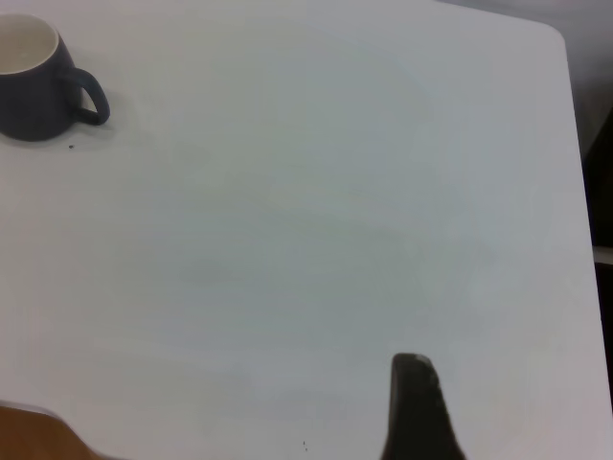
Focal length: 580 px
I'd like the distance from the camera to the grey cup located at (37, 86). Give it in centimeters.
51.0 cm.
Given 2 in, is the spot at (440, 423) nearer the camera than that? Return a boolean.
False
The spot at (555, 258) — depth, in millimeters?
560 mm.
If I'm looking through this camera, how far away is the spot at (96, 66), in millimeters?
624 mm.
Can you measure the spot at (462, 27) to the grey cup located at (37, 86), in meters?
0.489 m.
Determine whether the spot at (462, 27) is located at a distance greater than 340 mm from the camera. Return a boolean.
True
